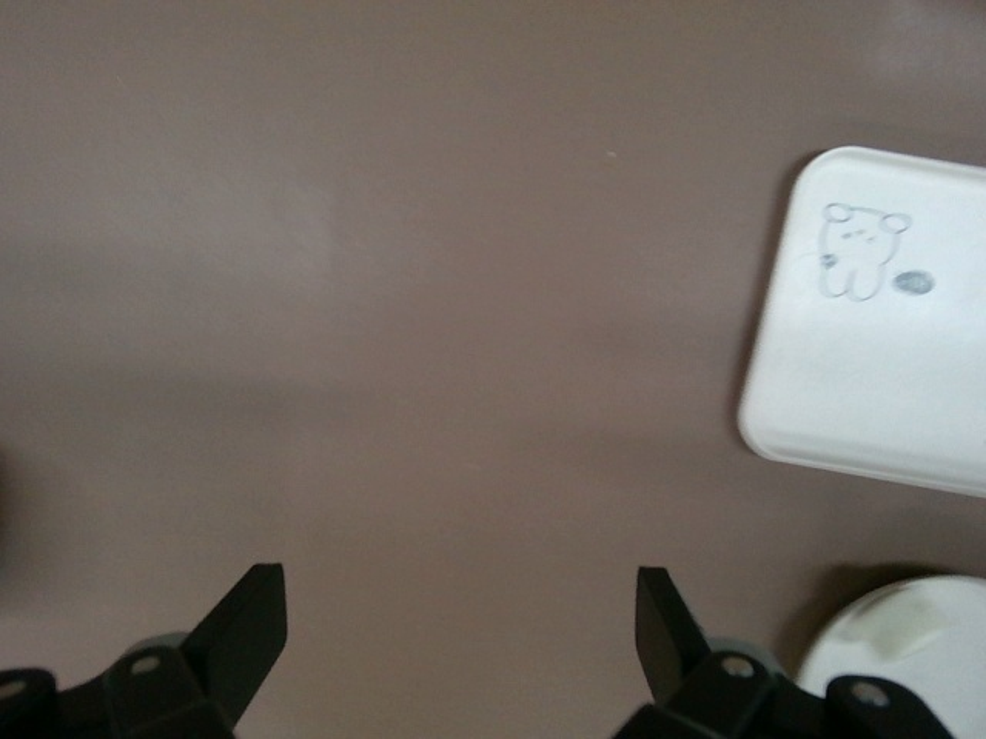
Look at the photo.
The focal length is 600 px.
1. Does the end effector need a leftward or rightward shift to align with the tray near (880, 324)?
right
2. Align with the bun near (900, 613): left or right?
right
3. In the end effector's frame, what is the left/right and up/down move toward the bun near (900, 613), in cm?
31.3 to the right and 14.1 down
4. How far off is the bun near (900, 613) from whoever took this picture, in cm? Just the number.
44.5
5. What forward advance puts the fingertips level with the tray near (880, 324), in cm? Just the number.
26.7
